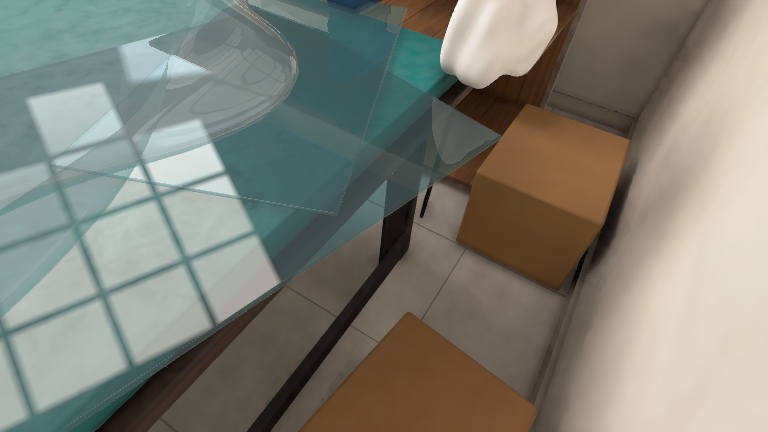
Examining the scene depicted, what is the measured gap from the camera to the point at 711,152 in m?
0.772

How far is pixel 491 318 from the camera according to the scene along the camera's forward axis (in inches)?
53.89

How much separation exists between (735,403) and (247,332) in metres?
1.179

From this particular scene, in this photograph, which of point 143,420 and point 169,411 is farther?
point 169,411

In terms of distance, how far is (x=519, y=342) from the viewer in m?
1.317

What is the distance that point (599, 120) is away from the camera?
2196 mm

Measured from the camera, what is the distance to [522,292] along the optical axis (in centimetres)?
144.7

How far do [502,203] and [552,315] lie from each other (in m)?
0.418

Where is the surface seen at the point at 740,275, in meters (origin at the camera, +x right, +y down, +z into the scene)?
(0.404, 0.067, 0.472)

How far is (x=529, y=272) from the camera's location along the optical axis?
1.466m

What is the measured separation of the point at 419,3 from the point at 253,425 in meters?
1.556

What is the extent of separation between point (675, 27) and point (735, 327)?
1879 millimetres

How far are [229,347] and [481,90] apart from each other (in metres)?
1.725

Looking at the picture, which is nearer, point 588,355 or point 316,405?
point 588,355

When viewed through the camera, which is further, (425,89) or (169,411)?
(169,411)

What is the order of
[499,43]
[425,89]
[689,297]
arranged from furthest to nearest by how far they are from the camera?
[425,89] > [499,43] > [689,297]

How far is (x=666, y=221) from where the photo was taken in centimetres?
83.3

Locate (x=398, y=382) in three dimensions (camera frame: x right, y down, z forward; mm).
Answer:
(32, 362, 906)

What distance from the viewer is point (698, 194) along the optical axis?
2.397ft

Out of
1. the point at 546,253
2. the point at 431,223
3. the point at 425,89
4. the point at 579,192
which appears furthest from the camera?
the point at 431,223

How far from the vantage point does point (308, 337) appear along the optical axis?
1280 millimetres

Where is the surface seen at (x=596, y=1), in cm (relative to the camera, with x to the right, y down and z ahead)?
(96.6, -97.5, 189.3)

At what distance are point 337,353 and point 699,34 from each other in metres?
1.720
